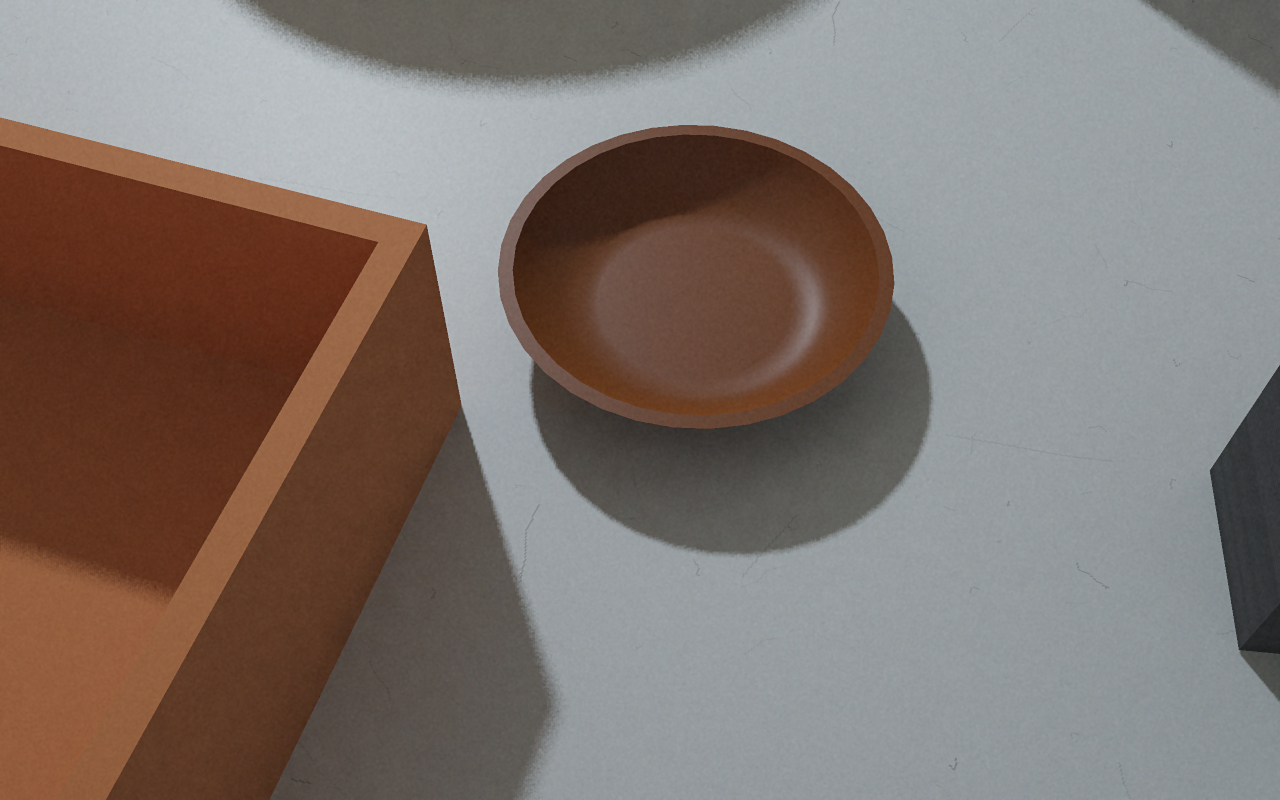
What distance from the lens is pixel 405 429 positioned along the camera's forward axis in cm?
24.1

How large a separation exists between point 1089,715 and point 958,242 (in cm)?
10.9

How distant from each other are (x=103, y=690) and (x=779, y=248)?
158 millimetres

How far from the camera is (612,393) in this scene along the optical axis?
0.849 ft

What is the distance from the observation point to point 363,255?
0.227m

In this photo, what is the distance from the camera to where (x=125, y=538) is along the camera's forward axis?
0.248m

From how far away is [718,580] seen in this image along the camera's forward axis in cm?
24.7

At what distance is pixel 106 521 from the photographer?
0.822 feet

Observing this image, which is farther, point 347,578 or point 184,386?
point 184,386

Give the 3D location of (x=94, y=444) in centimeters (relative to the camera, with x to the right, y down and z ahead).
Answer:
(-10.6, 0.9, 26.0)

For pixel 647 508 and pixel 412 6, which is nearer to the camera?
pixel 647 508

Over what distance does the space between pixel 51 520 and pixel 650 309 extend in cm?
12.3

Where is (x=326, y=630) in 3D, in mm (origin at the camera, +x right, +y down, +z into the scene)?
(-54, 39, 229)

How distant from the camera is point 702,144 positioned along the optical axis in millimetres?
291

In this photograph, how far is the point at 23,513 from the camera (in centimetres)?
25.1

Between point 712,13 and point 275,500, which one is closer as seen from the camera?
point 275,500

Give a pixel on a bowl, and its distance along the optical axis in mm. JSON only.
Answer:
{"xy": [696, 276], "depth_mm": 283}

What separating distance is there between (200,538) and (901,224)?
16.1cm
